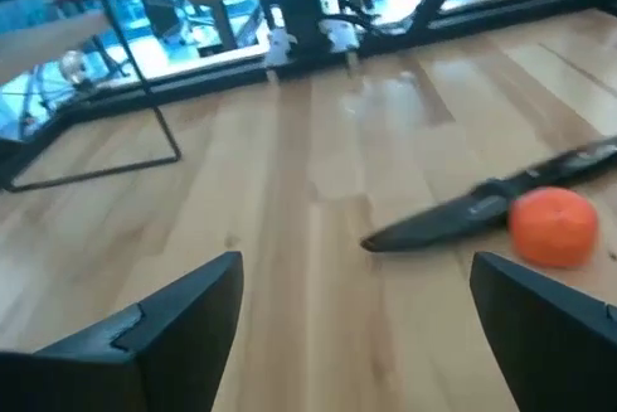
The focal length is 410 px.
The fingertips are 97 mm off the table.
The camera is 178 mm above the table.
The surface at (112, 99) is 19 mm above the table.
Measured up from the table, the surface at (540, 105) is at 0 mm.
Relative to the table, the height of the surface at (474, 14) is 19 mm.
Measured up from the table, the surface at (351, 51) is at 17 mm.
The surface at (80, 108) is 18 mm above the table.
